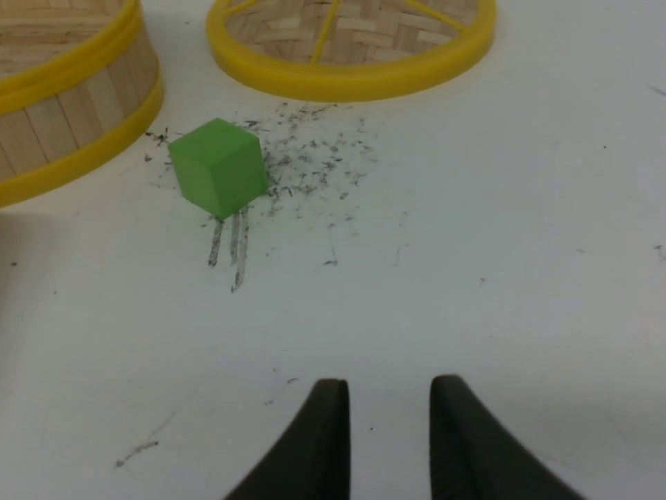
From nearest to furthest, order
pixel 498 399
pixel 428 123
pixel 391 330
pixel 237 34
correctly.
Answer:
pixel 498 399 < pixel 391 330 < pixel 428 123 < pixel 237 34

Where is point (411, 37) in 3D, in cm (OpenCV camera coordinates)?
(5.4, -14.5, 43.2)

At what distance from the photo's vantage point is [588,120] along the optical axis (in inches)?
15.00

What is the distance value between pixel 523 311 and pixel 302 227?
0.12 metres

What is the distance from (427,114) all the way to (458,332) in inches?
7.11

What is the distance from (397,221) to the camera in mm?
324

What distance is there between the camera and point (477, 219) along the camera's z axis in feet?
1.05

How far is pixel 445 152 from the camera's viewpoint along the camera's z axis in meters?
0.37

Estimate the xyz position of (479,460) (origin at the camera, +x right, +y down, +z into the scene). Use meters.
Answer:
(0.020, 0.028, 0.083)

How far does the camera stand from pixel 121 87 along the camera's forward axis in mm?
381

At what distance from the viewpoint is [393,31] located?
435mm

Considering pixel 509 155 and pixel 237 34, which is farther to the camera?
pixel 237 34

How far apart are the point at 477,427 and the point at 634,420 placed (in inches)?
6.55

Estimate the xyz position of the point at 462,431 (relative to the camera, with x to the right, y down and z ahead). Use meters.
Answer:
(0.019, 0.027, 0.091)

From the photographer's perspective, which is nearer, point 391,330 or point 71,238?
point 391,330

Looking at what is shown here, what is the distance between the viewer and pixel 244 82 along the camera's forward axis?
44.5cm

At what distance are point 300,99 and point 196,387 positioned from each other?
23.2 centimetres

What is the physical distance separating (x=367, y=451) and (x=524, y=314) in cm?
9.4

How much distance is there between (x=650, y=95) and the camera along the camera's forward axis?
397mm

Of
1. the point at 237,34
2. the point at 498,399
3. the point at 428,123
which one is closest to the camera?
the point at 498,399

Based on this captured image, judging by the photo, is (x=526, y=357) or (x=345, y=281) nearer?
(x=526, y=357)

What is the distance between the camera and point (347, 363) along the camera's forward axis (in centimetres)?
25.9

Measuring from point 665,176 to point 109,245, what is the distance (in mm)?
296
